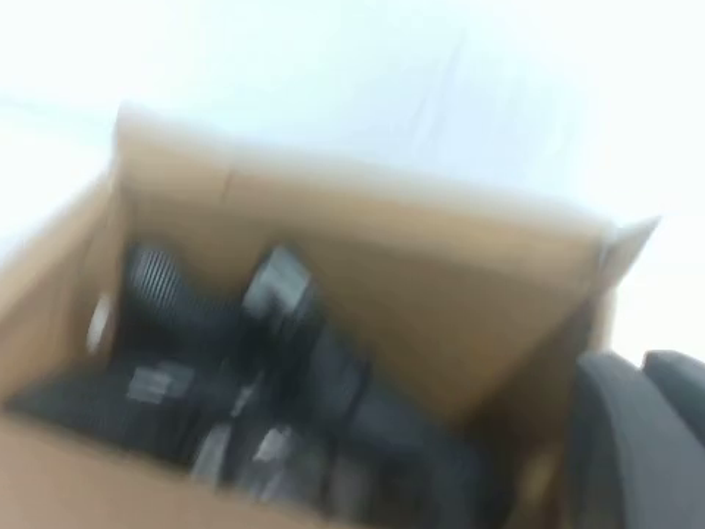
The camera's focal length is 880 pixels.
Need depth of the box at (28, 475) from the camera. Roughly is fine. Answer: 401 millimeters
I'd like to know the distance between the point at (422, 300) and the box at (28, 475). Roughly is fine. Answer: 253 millimeters
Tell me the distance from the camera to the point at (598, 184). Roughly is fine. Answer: 748 millimeters
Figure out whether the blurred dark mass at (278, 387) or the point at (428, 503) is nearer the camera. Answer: The point at (428, 503)
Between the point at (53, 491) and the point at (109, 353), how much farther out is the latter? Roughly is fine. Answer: 138 millimeters
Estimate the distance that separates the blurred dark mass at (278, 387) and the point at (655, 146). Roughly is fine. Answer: 394 millimeters
